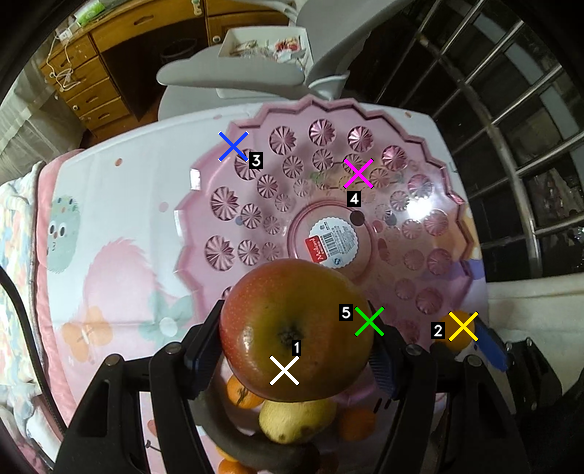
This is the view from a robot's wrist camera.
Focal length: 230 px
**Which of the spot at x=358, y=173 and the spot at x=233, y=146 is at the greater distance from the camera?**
the spot at x=358, y=173

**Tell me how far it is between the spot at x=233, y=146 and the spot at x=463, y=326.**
233 millimetres

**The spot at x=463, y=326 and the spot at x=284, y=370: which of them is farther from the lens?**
the spot at x=463, y=326

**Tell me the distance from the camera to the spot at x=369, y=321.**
82 millimetres

